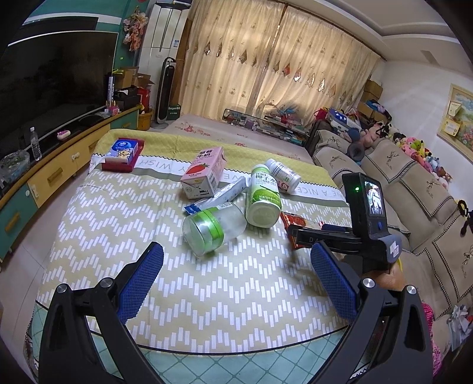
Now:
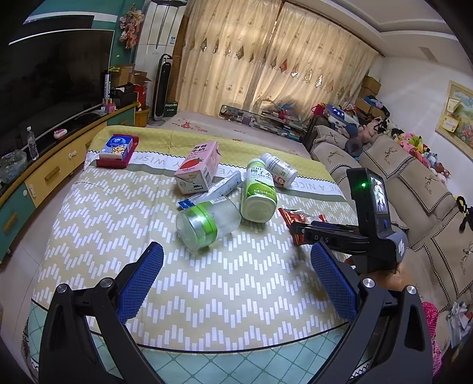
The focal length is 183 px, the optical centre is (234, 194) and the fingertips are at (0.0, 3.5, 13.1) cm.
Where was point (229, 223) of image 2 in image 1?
[235, 228]
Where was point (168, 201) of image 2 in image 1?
[175, 206]
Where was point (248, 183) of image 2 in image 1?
[253, 189]
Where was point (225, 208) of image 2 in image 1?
[231, 214]
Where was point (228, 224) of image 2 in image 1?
[233, 229]
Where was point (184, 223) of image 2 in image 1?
[190, 228]
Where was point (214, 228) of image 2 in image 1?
[220, 233]
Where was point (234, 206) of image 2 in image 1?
[239, 212]
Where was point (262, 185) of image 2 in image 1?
[267, 190]
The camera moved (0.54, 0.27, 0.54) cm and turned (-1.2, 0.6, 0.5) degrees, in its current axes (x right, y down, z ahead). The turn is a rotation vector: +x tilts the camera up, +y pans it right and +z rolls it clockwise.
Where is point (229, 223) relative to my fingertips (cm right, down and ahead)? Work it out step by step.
In image 1: (235, 228)
Lens distortion: small
Corrected for the turn = (235, 228) rotated by (1.2, -0.6, -0.5) degrees = (233, 224)
Shift in x = 233 - 229 = 4 px, too small to triangulate
Estimated depth: about 22.4 cm
Right of the camera = (x - centre x) * depth / focal length = (229 - 234) * 22.4 / 183 = -0.6 cm
Down from the camera = (y - centre y) * depth / focal length = (223 - 194) * 22.4 / 183 = 3.5 cm
From the fingertips = (right, down, depth) - fingertips = (-0.6, 3.5, 22.4) - (0.0, 3.5, 13.1) = (-0.6, 0.0, 9.3) cm
Between the fingers? no
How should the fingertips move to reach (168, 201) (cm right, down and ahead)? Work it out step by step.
In image 1: (175, 206)
Lens distortion: small
Corrected for the turn = (175, 206) rotated by (1.2, -0.6, -0.5) degrees = (173, 203)
Shift in x = 173 - 168 = 5 px, too small to triangulate
Estimated depth: about 27.1 cm
Right of the camera: about -10.2 cm
Down from the camera: about 1.0 cm
From the fingertips = (right, down, depth) - fingertips = (-10.2, 1.0, 27.1) - (0.0, 3.5, 13.1) = (-10.2, -2.5, 14.0) cm
Between the fingers? no
